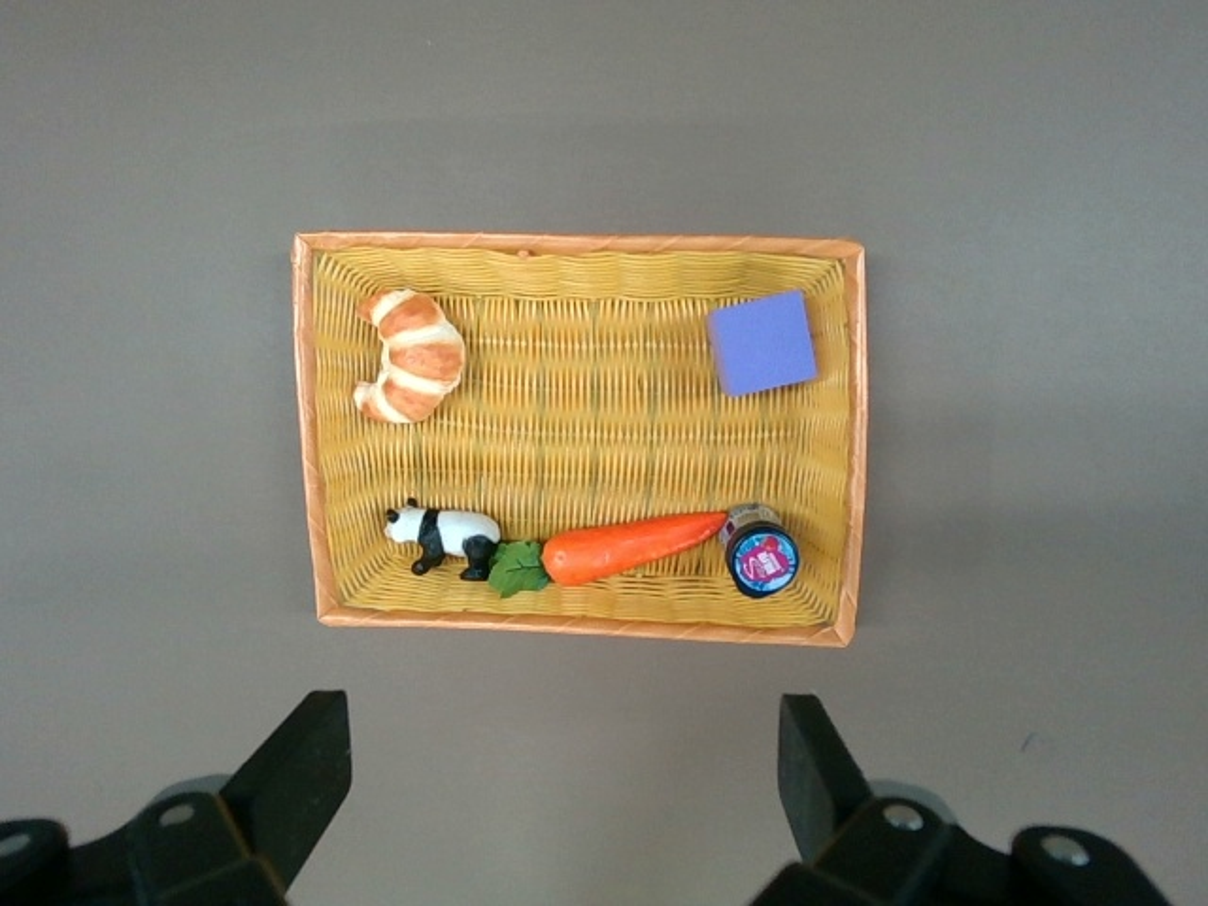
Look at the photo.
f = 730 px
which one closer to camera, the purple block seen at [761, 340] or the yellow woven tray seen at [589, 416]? purple block
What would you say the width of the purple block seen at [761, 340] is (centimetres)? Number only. 6.4
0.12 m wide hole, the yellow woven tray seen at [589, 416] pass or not No.
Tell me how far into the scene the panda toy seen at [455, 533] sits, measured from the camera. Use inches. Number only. 21.9
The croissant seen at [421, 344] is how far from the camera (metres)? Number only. 0.523
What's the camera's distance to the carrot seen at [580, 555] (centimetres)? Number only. 55.3
